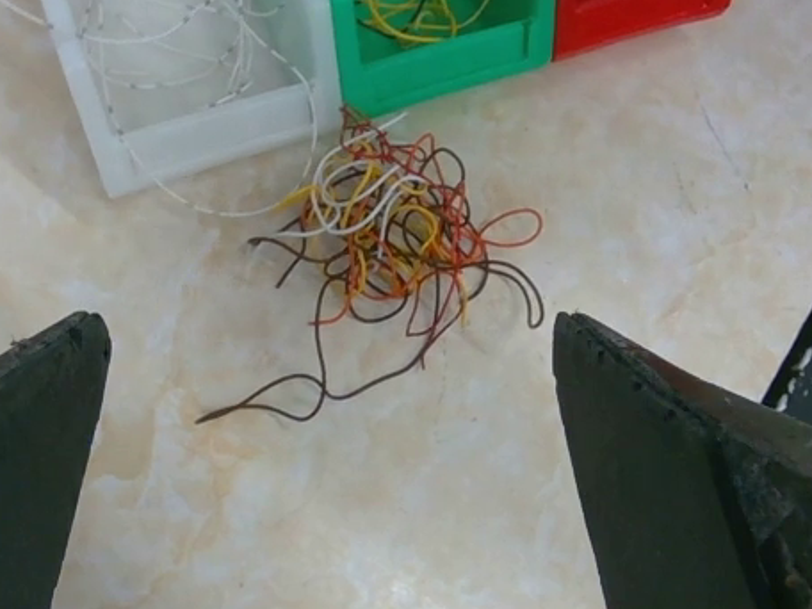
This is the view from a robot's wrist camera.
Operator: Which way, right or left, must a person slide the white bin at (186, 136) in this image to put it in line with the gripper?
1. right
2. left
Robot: 1
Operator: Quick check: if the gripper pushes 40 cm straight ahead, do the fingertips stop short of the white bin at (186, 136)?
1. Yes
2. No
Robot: 2
